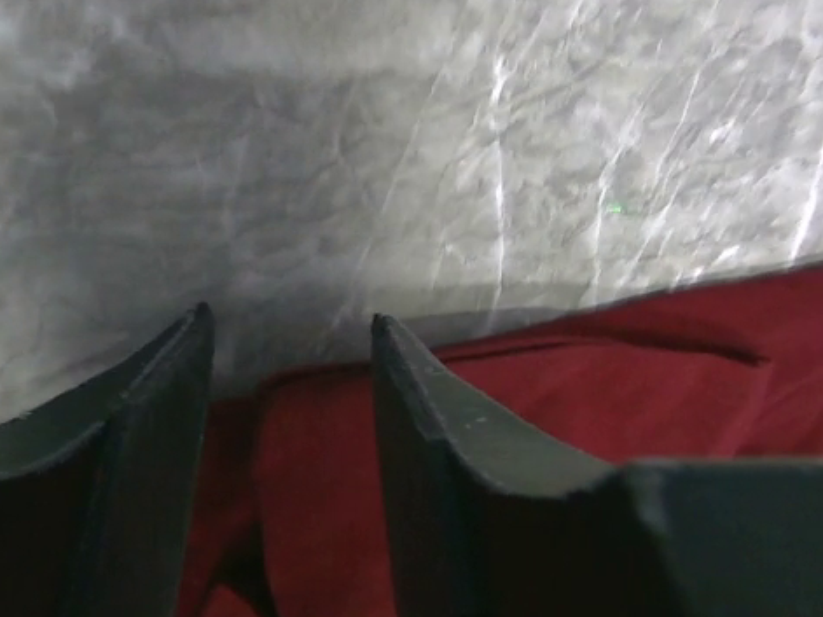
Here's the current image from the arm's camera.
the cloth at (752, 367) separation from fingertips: 16.2 centimeters
